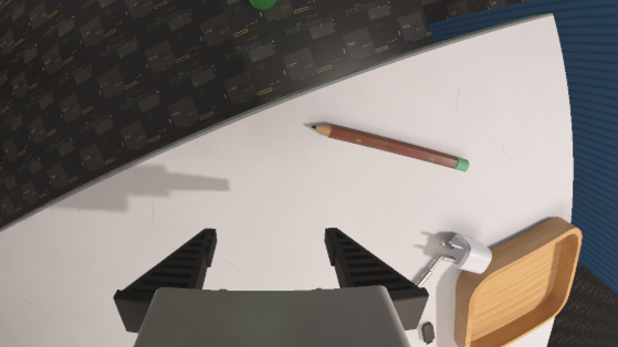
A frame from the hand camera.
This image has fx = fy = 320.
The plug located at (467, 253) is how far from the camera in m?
0.222 meters.
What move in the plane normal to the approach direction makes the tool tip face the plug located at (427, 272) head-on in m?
0.140 meters right, 0.080 meters down.
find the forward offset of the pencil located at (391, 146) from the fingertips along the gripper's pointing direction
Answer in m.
0.056 meters.
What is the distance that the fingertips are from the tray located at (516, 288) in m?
0.308 meters.
